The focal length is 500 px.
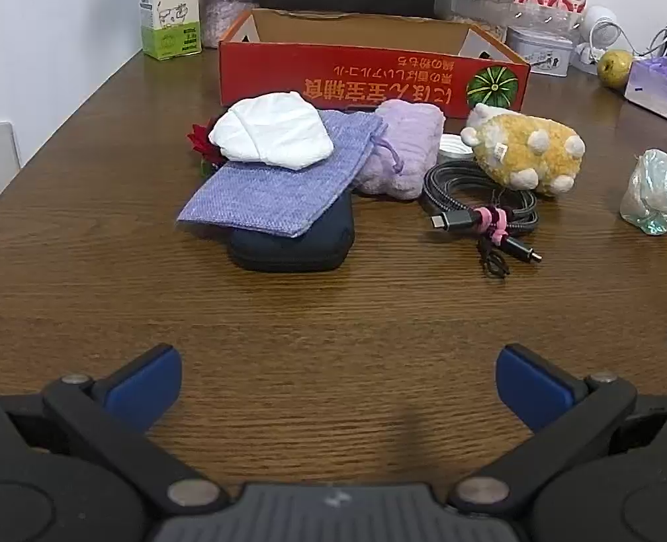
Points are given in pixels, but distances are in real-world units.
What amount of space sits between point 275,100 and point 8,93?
0.778m

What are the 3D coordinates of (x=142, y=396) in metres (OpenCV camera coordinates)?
(-0.048, 0.032, 0.116)

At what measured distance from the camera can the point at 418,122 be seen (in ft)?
1.206

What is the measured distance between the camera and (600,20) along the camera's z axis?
0.716 metres

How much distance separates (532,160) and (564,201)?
75 mm

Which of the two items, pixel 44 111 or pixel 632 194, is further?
pixel 44 111

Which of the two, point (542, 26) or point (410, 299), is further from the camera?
point (542, 26)

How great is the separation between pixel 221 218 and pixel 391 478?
0.174 m

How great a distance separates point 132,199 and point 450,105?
1.096 feet

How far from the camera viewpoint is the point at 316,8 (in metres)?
0.667

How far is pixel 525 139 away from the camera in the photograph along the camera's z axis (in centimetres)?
32.2

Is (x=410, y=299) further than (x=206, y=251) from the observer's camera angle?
No

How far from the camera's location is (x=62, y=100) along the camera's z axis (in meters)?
0.820

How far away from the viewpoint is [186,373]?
0.227m

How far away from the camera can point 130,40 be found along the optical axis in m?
0.766

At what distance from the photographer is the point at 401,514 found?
0.190 ft

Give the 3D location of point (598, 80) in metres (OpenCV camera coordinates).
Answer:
(0.469, -0.327, 0.733)
